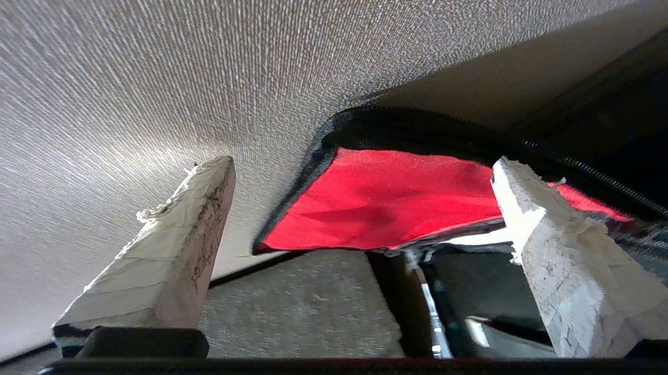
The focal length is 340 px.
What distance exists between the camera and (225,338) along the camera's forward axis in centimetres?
61.0

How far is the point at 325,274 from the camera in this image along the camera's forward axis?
0.684 metres

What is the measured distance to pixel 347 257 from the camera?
70.5cm

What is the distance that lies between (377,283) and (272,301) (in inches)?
8.60

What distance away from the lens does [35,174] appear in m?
0.108

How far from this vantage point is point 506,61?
0.138 meters

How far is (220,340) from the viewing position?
1.992 ft

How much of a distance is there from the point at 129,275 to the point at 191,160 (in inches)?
2.75

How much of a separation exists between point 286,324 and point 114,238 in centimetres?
50.8

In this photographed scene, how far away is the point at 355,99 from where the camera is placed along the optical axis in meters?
0.130

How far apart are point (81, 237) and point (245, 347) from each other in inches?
20.32

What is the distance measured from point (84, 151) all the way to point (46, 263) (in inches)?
5.10

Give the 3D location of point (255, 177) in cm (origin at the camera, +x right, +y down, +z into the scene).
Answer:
(-4.0, -0.6, 17.1)

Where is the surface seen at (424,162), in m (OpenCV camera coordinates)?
(0.036, -0.011, 0.138)

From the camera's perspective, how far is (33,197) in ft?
0.395

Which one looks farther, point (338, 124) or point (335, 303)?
point (335, 303)

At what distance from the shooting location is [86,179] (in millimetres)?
121

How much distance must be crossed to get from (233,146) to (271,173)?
0.131ft

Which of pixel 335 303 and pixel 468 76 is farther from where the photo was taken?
pixel 335 303

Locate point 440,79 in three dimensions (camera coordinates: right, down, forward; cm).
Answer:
(4.2, -4.4, 13.5)
